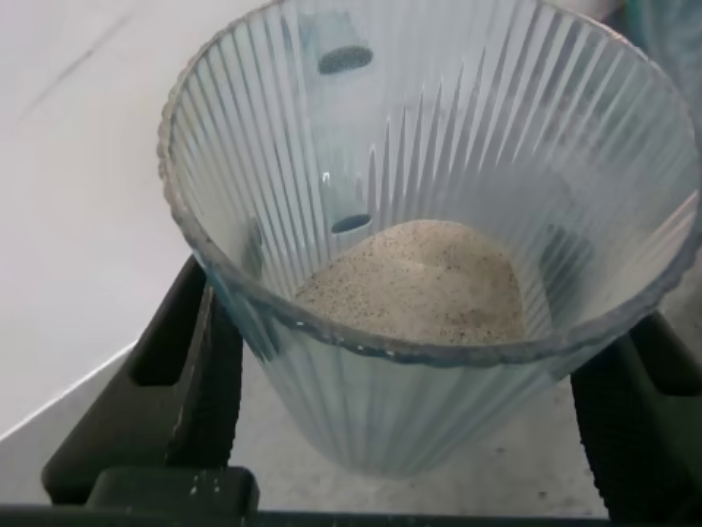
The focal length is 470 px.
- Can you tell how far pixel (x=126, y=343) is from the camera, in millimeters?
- In camera coordinates, pixel (x=126, y=343) has a depth of 506mm.
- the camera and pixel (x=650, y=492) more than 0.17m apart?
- No
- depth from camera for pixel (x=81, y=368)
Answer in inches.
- From the lens, pixel (x=81, y=368) is about 20.4in away.
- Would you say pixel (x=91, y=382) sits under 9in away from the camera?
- No
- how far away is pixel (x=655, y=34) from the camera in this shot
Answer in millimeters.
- The z-distance from the camera to pixel (x=655, y=34) is 248mm.
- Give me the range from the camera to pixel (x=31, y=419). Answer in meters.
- In camera coordinates, pixel (x=31, y=419) has a depth of 0.567m.
